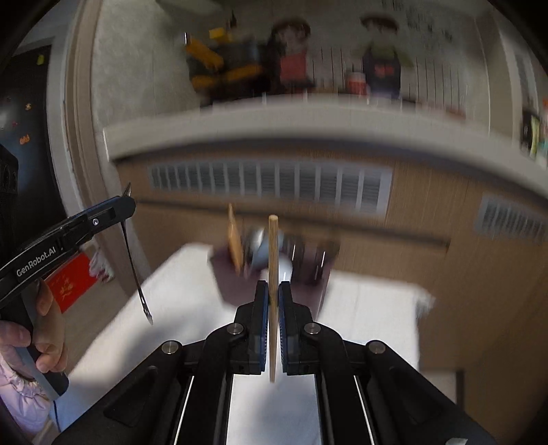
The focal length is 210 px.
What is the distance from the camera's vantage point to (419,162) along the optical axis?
265 mm

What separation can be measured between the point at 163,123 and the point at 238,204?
0.845ft

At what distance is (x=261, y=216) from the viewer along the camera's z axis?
444 mm

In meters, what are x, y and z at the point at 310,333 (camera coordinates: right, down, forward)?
(0.015, 0.040, 0.076)

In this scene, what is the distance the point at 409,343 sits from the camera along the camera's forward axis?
258mm

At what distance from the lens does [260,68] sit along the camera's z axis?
46.0 cm

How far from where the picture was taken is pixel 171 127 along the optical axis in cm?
37.5

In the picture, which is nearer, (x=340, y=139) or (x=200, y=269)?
(x=340, y=139)

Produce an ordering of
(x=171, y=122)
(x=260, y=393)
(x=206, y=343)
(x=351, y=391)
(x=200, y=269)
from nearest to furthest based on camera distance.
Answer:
(x=351, y=391) → (x=206, y=343) → (x=260, y=393) → (x=171, y=122) → (x=200, y=269)

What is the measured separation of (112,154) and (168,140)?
0.304 m

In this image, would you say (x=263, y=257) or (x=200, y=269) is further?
(x=200, y=269)

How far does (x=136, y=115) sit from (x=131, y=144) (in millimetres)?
254

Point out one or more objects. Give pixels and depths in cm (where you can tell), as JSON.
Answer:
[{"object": "maroon utensil bin", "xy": [233, 288], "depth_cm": 32.8}, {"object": "slatted vent", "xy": [271, 181], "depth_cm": 38.7}, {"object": "wooden chopstick", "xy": [273, 246]}, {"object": "white textured cloth", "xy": [370, 308], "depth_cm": 33.7}]

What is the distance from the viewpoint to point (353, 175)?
0.323 meters

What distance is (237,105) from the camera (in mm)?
311

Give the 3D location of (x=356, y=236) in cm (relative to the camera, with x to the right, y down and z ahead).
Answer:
(15.7, 0.8, 37.8)

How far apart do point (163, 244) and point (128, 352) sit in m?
0.432

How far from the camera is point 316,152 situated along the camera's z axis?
328 mm
